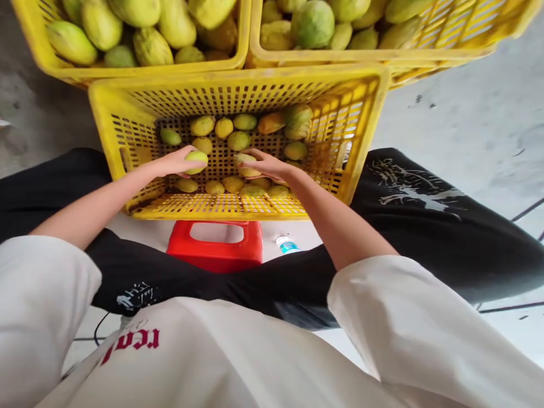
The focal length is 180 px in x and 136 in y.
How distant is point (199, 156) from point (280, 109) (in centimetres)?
27.2

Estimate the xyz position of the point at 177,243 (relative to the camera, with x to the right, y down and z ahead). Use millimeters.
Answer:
(-237, 136, 408)

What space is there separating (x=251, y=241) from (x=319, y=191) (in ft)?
0.89

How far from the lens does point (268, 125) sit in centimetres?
49.8

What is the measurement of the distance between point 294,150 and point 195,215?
37.2 cm

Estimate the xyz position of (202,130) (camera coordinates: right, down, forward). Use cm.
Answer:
(-18.7, -26.9, 45.5)

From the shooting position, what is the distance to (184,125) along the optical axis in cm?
48.3

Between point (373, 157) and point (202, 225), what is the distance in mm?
566

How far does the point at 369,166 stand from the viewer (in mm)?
484

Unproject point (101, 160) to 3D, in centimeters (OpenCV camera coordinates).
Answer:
(-35.2, -12.6, 28.5)

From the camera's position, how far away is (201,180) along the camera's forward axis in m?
0.56

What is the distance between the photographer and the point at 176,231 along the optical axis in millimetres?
461

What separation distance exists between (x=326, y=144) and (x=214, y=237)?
53.6 centimetres

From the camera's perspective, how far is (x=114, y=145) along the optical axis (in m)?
0.28

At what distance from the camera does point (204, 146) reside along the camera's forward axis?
472mm

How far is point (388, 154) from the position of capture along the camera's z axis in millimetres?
477

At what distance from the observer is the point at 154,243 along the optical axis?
0.62 meters

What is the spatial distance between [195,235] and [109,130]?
532mm
